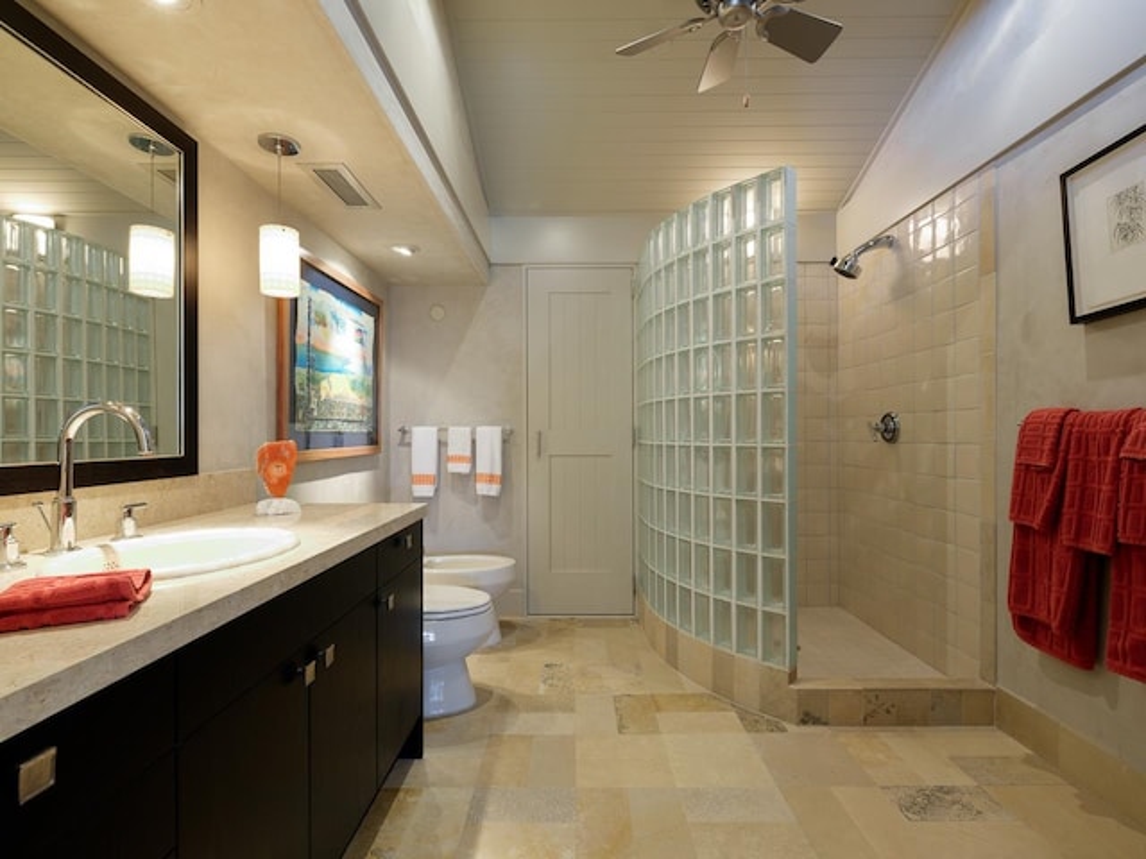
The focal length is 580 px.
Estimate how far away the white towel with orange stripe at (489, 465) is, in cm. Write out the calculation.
Opposite edges: (489, 425), (487, 496)
Physical size ~ 39.2 cm
Size in pixels = sqrt((489 - 487)**2 + (496 - 425)**2) = 71 px
Depth = focal length * physical size / size in pixels = 580 * 39.2 / 71 = 320.2 cm
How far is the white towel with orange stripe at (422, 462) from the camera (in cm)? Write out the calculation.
Opposite edges: (424, 426), (424, 498)
Physical size ~ 40.4 cm
Size in pixels = 498 - 426 = 72 px
Depth = focal length * physical size / size in pixels = 580 * 40.4 / 72 = 325.4 cm
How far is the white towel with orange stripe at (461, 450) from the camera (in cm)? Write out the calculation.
Opposite edges: (460, 426), (459, 474)
Physical size ~ 26.7 cm
Size in pixels = sqrt((460 - 459)**2 + (474 - 426)**2) = 48 px
Depth = focal length * physical size / size in pixels = 580 * 26.7 / 48 = 322.6 cm
